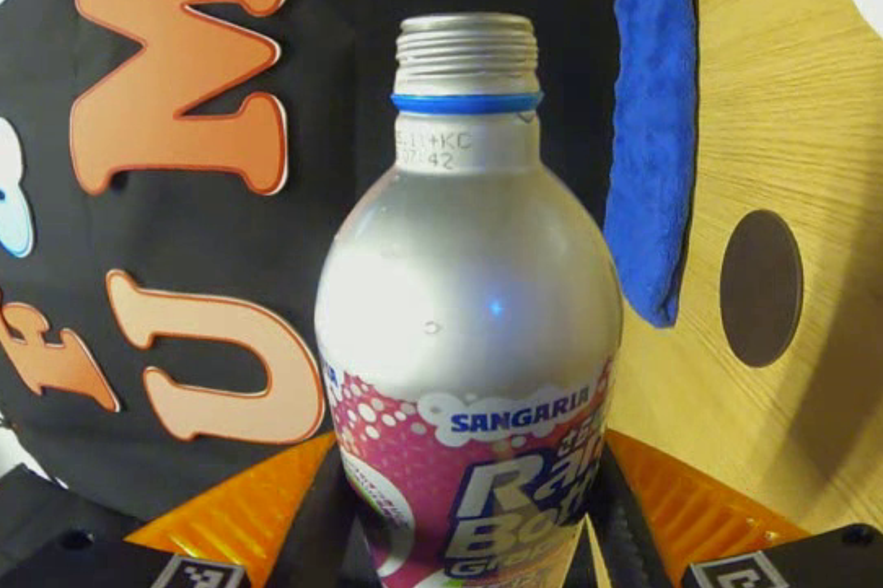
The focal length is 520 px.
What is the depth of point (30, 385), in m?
0.721
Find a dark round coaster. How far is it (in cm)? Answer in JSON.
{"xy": [759, 267], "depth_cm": 24.7}
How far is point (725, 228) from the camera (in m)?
0.295
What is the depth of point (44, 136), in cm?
56.0
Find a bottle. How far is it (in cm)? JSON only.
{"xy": [470, 279], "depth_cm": 8.1}
